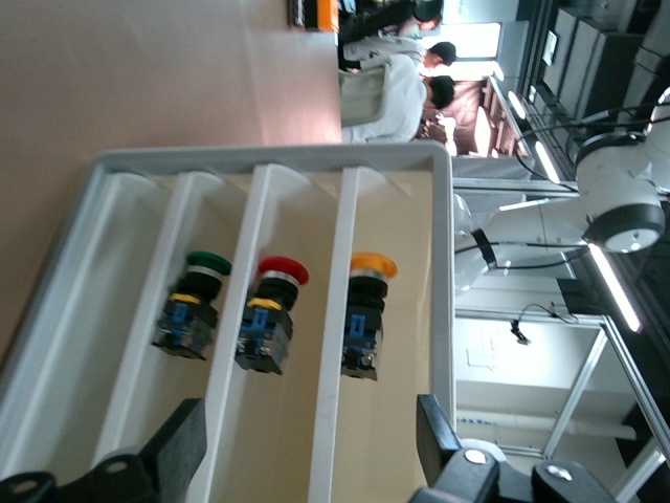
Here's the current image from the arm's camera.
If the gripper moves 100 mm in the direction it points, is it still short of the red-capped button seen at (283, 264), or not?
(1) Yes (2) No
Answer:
(1)
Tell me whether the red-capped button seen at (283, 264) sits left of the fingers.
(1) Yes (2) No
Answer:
(1)
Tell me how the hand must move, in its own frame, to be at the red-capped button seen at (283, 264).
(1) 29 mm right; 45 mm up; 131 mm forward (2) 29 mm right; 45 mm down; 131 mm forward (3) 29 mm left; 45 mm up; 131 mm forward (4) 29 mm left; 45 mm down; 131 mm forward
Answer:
(3)
